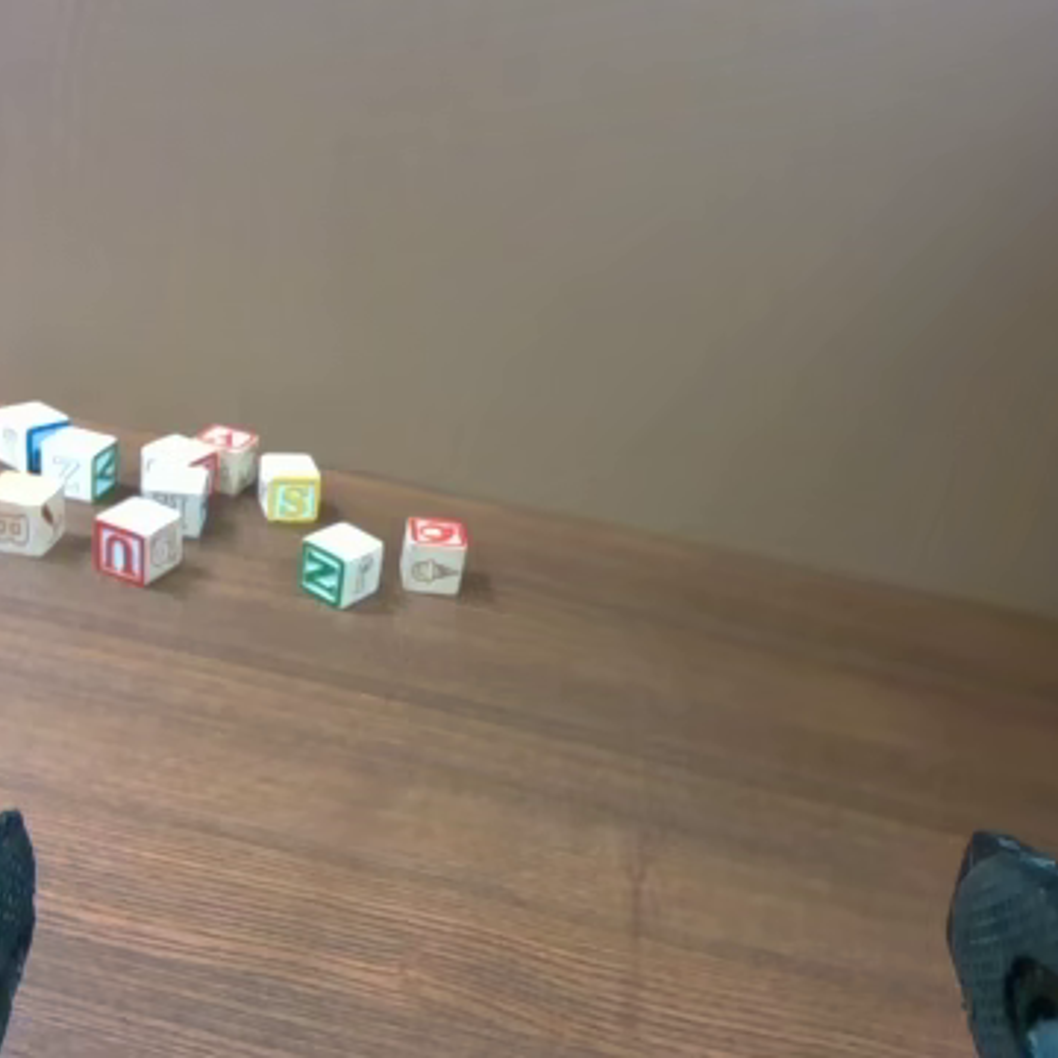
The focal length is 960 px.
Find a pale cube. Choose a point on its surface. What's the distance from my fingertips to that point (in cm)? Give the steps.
Where the fingertips would meet: at (491, 876), depth ≈ 9.5 cm
Pale cube: at (139, 527), depth ≈ 45.2 cm
Ahead = object depth - fingertip depth = 45.2 - 9.5 = 35.7 cm
Right of the fingertips ≈ -16.8 cm
Down from the fingertips ≈ -3.4 cm
Total distance = sqrt(ahead^2 + right^2 + down^2) = sqrt(35.7^2 + (-16.8)^2 + (-3.4)^2) = 39.6 cm
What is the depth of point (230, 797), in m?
0.347
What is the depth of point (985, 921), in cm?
8.9
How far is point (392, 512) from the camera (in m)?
0.585
